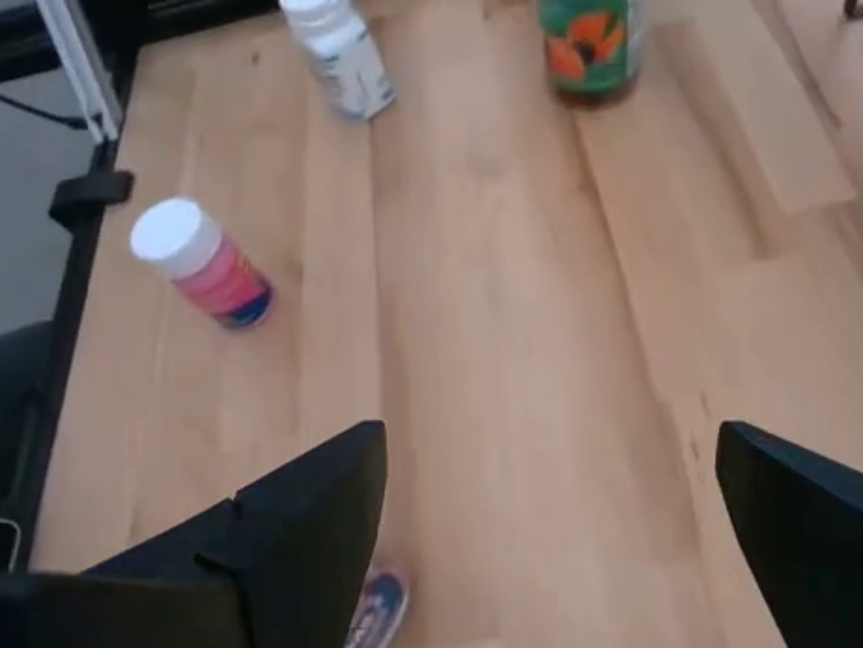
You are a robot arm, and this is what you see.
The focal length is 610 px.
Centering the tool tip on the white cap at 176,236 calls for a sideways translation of 16.8 cm to the left.
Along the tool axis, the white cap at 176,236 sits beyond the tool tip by 19.6 cm.
